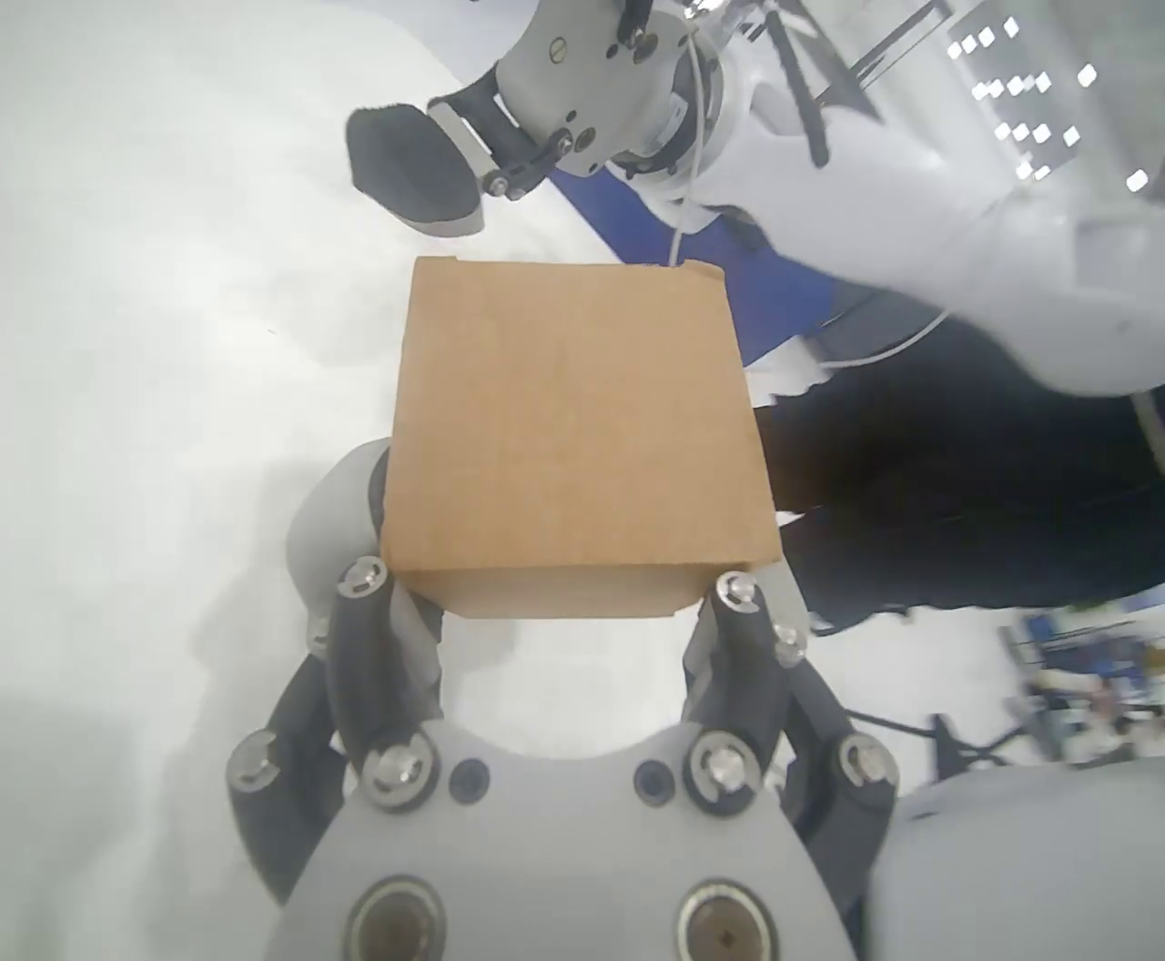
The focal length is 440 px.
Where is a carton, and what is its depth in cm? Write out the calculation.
Pixel: (573, 429)
Edges: (392, 436), (760, 442)
Size in pixels = √((760 - 392)² + (442 - 436)²) = 368 px
True size ≈ 7.9 cm
Distance = focal length · true size / size in pixels = 440 · 7.9 / 368 = 9.4 cm
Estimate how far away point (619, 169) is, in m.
0.238
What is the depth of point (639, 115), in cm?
18.2
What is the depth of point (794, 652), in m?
0.077
